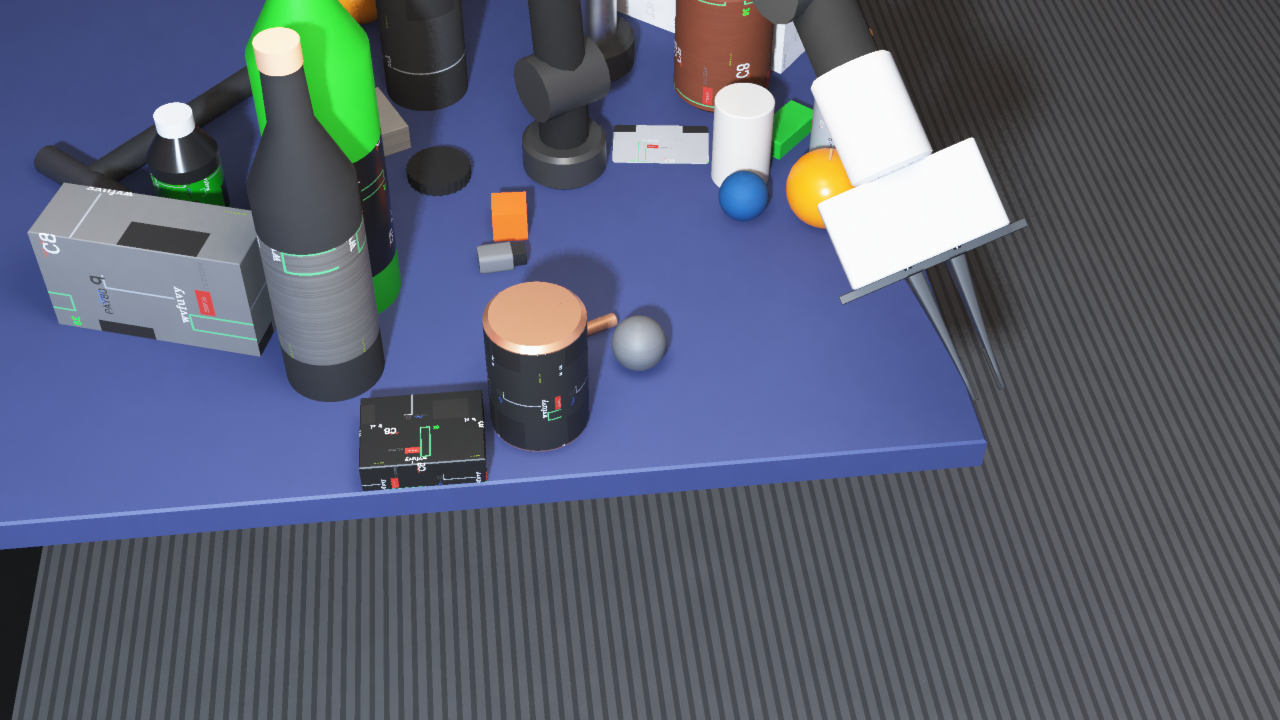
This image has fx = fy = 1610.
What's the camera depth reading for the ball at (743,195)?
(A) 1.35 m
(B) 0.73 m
A
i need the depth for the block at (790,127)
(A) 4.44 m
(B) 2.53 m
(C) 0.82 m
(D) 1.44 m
D
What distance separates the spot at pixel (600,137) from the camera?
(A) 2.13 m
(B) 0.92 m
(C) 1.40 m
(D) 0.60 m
C
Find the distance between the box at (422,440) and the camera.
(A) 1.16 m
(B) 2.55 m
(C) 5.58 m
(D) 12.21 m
A
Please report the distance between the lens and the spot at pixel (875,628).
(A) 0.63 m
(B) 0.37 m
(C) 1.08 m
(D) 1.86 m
D
